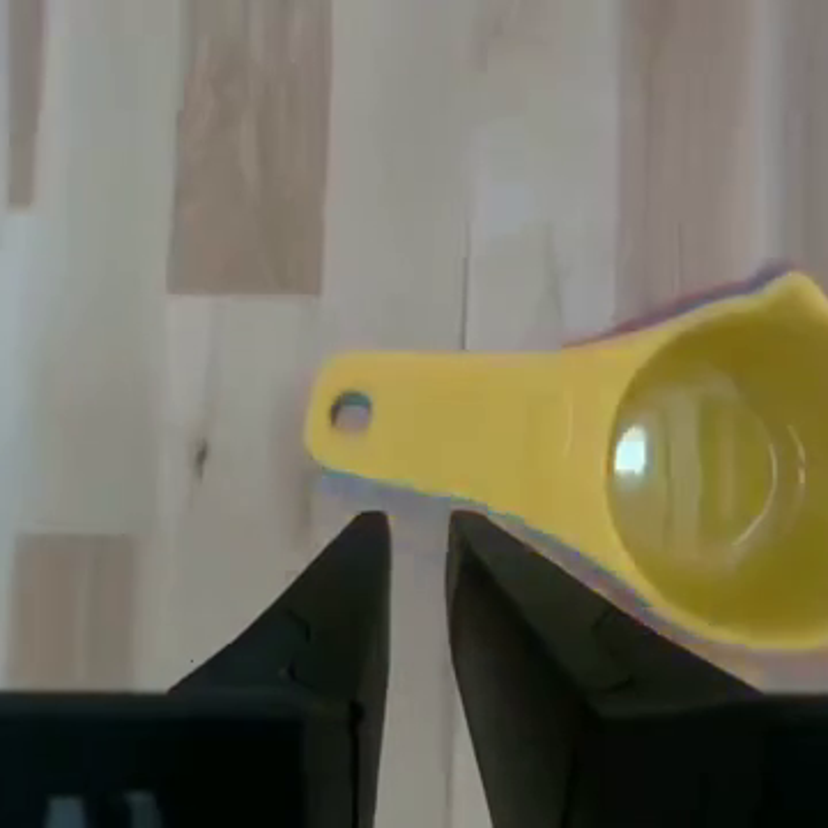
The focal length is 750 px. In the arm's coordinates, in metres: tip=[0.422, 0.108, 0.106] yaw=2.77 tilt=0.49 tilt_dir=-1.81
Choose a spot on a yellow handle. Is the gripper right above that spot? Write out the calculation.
Yellow handle: at (433, 426)
Where the gripper would land: (409, 530)
Offset right in the image ≈ 0.006 m
Offset up in the image ≈ 0.027 m
Image right, in the arm's axes = (cos(yaw), sin(yaw)) = (cos(2.77), sin(2.77)) = (-0.932, 0.363)
Image up, in the arm's axes = (-sin(yaw), cos(yaw)) = (-0.363, -0.932)
Move = offset right · image right + offset up · image up = 0.006 · (-0.932, 0.363) + 0.027 · (-0.363, -0.932) = (-0.015, -0.023) m
Target = tip + move = (0.422, 0.108) + (-0.015, -0.023) = (0.407, 0.085) m
Distance to move = √((-0.015)² + (-0.023)²) = 0.027 m
Lined up (within 0.02 m)? 0.027 ≥ 0.02, so no
